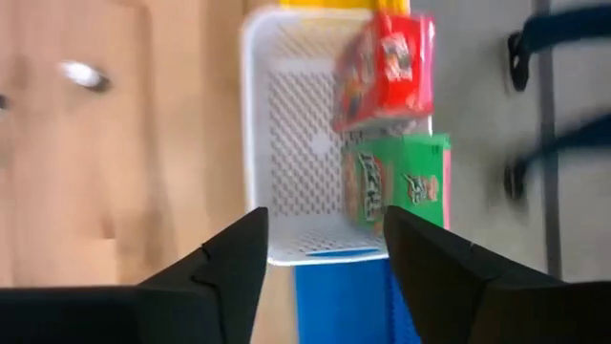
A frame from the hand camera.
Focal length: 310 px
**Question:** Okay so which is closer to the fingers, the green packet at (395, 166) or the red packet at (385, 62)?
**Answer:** The answer is the green packet.

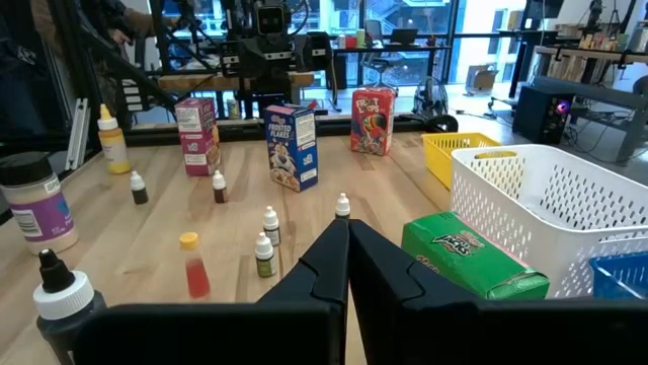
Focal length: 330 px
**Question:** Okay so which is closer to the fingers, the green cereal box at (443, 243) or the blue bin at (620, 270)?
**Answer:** The answer is the green cereal box.

